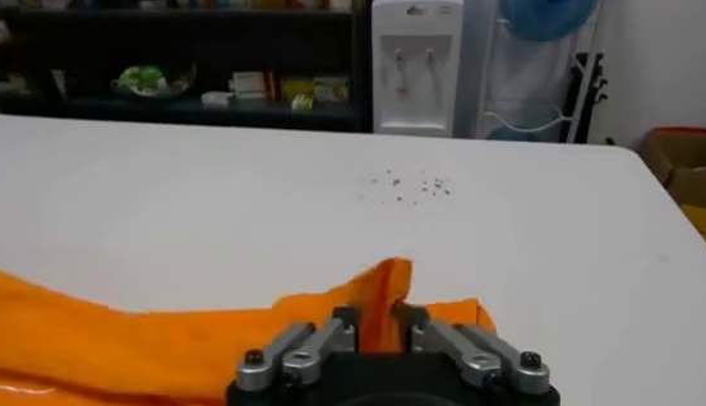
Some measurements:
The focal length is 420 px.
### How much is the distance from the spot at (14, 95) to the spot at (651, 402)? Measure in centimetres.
262.7 cm

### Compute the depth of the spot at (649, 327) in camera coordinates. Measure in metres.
0.342 m

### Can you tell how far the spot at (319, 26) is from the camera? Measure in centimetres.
179.7 cm

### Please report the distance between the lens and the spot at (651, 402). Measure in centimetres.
28.7 cm

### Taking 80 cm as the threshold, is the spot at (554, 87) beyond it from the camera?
yes

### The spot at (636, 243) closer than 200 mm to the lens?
no

